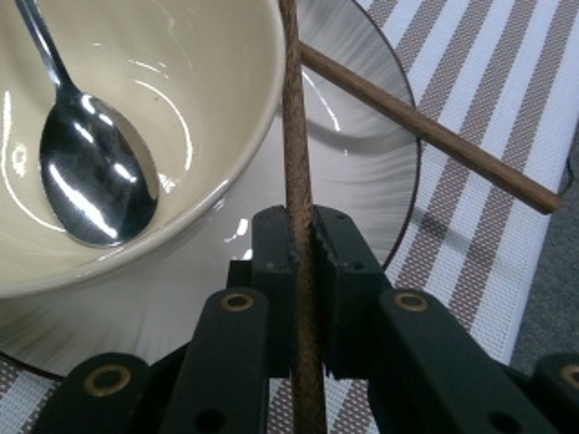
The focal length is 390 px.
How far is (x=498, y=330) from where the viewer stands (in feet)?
0.528

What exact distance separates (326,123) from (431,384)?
0.129 meters

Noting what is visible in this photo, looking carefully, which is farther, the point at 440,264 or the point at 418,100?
the point at 418,100

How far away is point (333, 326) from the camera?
0.078 metres

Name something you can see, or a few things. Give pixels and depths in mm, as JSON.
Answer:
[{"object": "ribbed plate", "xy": [351, 181], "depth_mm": 157}, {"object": "striped mat", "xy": [503, 100], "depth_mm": 201}, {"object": "metal spoon", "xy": [93, 176], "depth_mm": 114}, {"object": "brown wooden chopstick", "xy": [294, 136], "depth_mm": 120}]

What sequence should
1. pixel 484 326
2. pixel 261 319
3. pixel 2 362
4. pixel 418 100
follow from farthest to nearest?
pixel 418 100, pixel 484 326, pixel 2 362, pixel 261 319

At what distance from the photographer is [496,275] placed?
16.9cm

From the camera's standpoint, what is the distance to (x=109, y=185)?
116 mm

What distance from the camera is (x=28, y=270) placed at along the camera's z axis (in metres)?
0.104

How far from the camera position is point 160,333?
128 mm

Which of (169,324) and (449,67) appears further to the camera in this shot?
(449,67)

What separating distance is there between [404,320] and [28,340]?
104 mm

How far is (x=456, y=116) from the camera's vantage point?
19.3 cm

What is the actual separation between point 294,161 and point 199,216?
0.044 meters

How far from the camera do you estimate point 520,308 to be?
0.544 ft

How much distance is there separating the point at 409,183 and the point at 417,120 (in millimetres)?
22

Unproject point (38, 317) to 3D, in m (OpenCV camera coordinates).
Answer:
(-0.078, 0.031, 0.117)

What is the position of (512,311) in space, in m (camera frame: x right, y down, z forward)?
(0.090, 0.038, 0.164)
